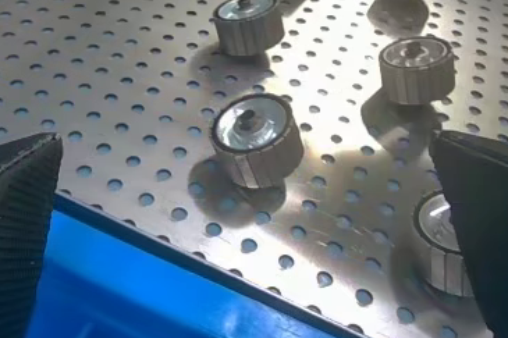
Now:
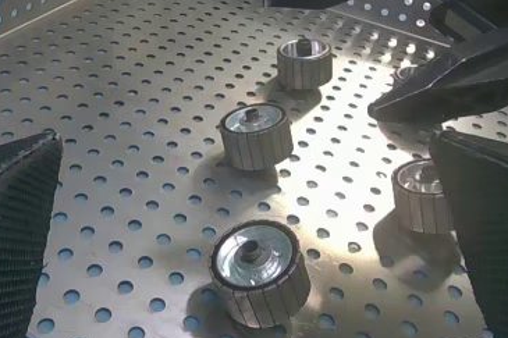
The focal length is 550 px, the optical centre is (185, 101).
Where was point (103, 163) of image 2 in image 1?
[103, 56]
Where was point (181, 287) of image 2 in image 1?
[184, 159]
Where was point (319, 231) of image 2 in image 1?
[311, 108]
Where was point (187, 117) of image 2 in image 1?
[181, 12]
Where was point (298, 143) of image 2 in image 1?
[289, 32]
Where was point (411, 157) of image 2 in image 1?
[396, 40]
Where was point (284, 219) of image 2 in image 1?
[278, 95]
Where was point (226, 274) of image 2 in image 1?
[225, 142]
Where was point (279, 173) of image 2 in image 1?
[271, 58]
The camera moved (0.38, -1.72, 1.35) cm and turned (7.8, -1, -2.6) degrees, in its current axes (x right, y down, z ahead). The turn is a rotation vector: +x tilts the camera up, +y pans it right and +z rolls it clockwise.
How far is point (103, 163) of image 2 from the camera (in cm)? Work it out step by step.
Match in image 1: (103, 56)
Lens distortion: small
Corrected for the turn = (103, 56) rotated by (-7.8, 1, 2.6) degrees = (113, 128)
Parallax in y = 128 − 163 = -35 px
Pixels from centre = 128 − 101 = 27 px
Depth = (focal length × move down − pixels from centre × move ahead) / parallax = (550 × (-1.72) − 27 × 1.35) / (-35) = (-946 − 36.45) / (-35) = -982.45 / (-35) = 28.1 cm
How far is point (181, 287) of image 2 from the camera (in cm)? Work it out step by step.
Match in image 1: (184, 159)
Lens distortion: small
Corrected for the turn = (184, 159) rotated by (-7.8, 1, 2.6) degrees = (189, 236)
Parallax in y = 236 − 287 = -51 px
Pixels from centre = 236 − 101 = 135 px
Depth = (focal length × move down − pixels from centre × move ahead) / parallax = (550 × (-1.72) − 135 × 1.35) / (-51) = (-946 − 182.25) / (-51) = -1128.25 / (-51) = 22.1 cm
